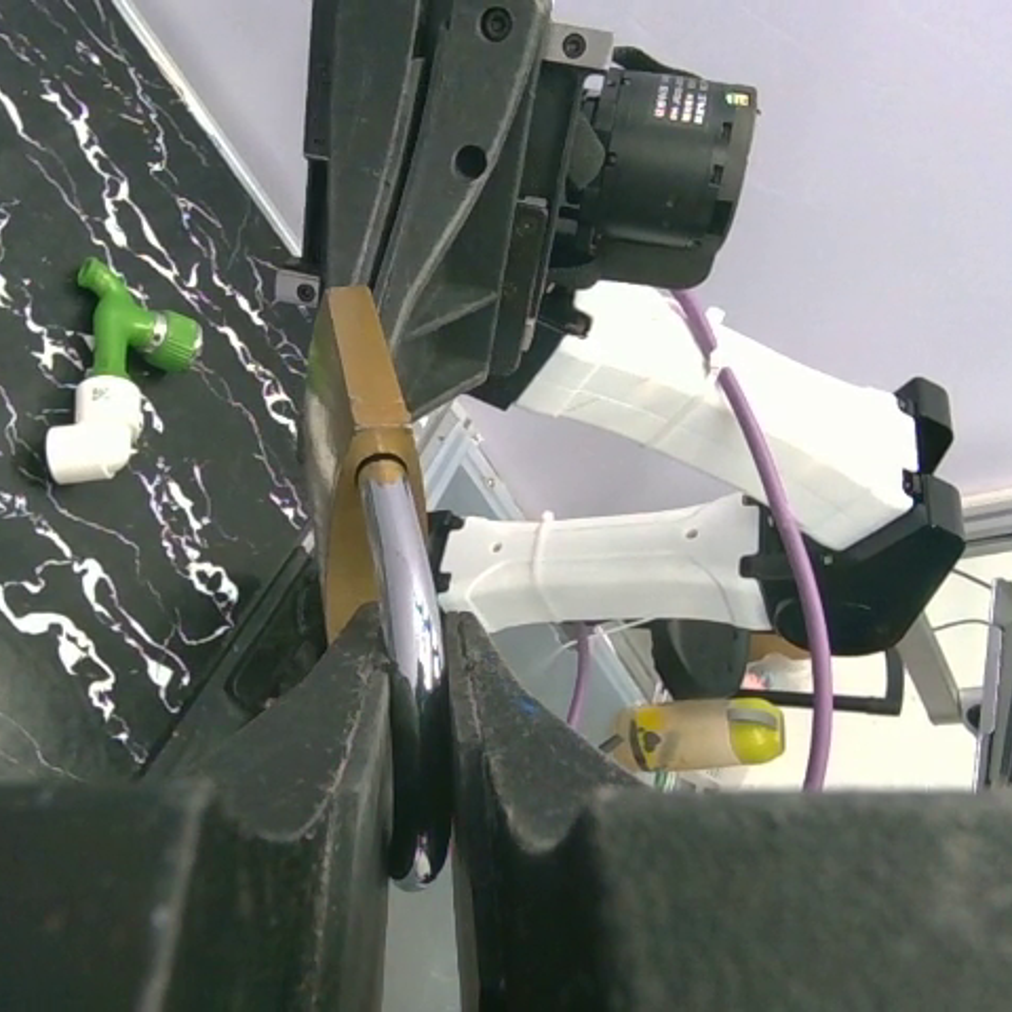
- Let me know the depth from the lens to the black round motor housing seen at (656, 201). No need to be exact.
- Roughly 0.31 m
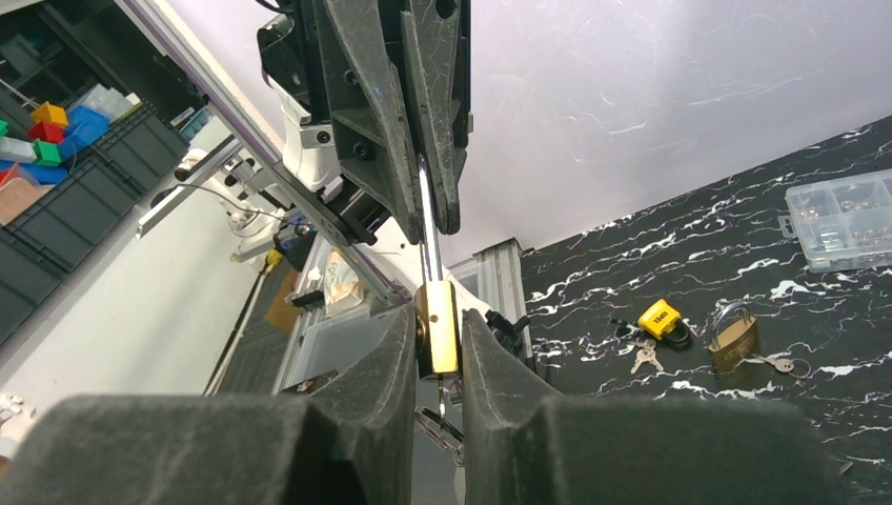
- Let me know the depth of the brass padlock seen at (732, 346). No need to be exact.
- Roughly 0.54 m
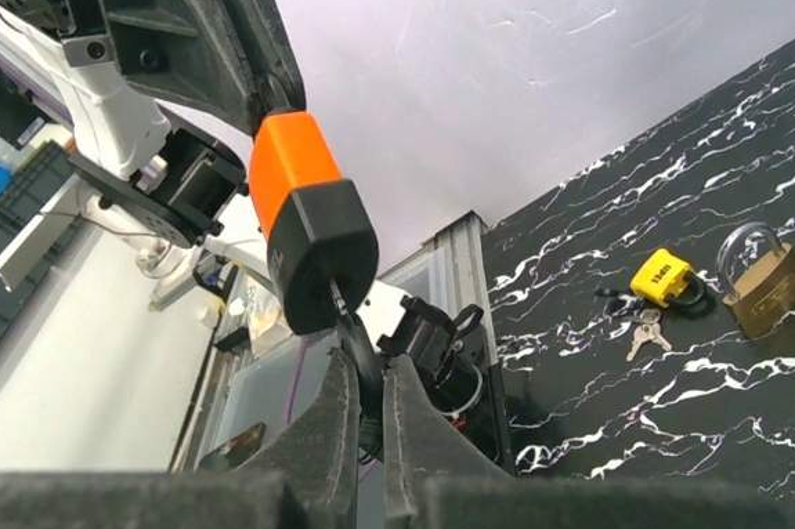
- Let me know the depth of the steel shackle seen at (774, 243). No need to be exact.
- Roughly 0.46 m
